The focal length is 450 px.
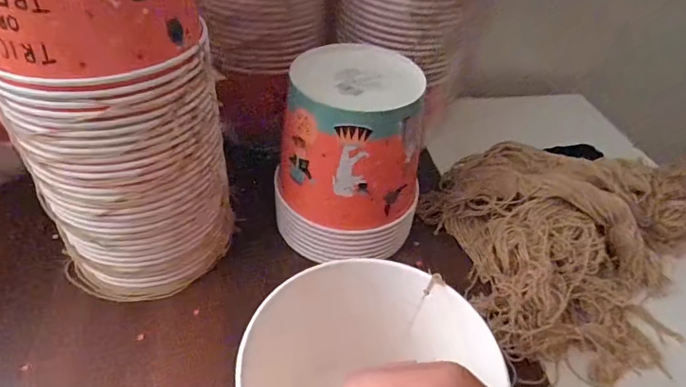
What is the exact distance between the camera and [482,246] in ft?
1.704

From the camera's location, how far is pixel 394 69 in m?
0.433

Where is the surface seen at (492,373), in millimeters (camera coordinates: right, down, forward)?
(94, 113, 282)

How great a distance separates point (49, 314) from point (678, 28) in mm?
923

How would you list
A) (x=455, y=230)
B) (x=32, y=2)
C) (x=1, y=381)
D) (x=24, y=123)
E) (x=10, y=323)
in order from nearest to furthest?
(x=32, y=2) → (x=24, y=123) → (x=1, y=381) → (x=10, y=323) → (x=455, y=230)

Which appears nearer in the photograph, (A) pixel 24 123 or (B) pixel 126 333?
(A) pixel 24 123

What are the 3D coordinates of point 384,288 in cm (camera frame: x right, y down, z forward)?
(3.0, 6.8, 32.2)

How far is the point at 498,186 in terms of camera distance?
52.6 centimetres

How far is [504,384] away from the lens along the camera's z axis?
0.274 meters

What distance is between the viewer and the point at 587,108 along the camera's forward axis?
86.8cm

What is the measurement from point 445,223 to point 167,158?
331 mm

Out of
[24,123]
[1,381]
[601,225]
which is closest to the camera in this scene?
[24,123]

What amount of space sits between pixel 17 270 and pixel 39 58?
272 millimetres

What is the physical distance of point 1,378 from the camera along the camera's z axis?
38.0 cm

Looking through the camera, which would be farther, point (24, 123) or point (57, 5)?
point (24, 123)

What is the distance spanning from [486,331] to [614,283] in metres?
0.264

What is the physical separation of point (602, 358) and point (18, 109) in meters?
0.538

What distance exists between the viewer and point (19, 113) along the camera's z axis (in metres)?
0.328

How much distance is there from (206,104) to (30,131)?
0.130 m

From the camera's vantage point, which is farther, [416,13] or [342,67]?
[416,13]

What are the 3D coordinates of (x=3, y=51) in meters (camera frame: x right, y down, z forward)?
(-0.224, -0.094, 0.297)

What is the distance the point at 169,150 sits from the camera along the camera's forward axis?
1.195ft

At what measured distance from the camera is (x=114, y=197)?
369mm
